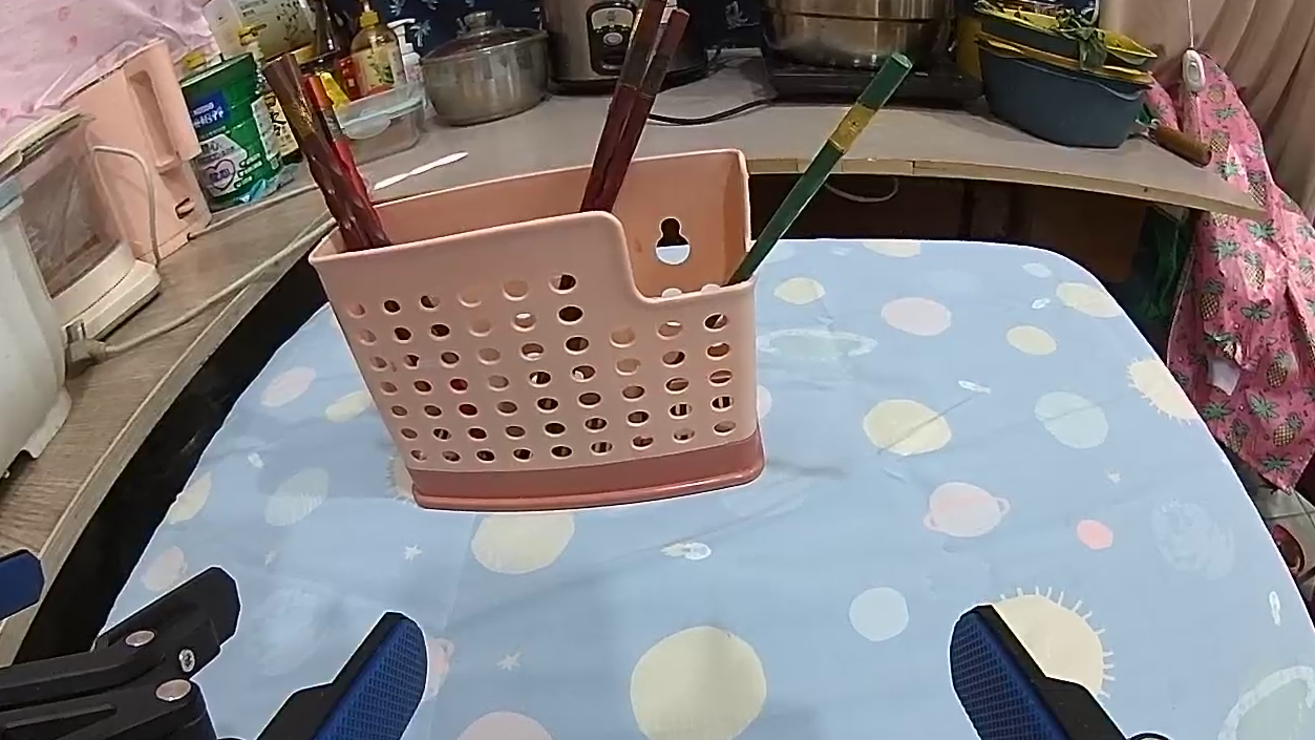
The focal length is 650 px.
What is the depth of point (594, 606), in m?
0.27
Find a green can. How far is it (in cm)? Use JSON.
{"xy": [239, 167], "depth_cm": 64.9}
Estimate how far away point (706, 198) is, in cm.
28.0
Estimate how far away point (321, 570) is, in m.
0.29
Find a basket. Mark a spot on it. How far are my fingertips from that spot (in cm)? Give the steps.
Where the fingertips would meet: pixel (695, 618), depth: about 12.9 cm
Basket: pixel (548, 356), depth: about 26.1 cm
Forward = object depth - fingertip depth = 26.1 - 12.9 = 13.2 cm
Right of the fingertips: about -5.9 cm
Down from the fingertips: about -7.0 cm
Straight-line distance = sqrt(forward^2 + right^2 + down^2) = sqrt(13.2^2 + (-5.9)^2 + (-7.0)^2) = 16.1 cm
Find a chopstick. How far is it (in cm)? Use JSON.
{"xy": [897, 67], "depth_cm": 16.7}
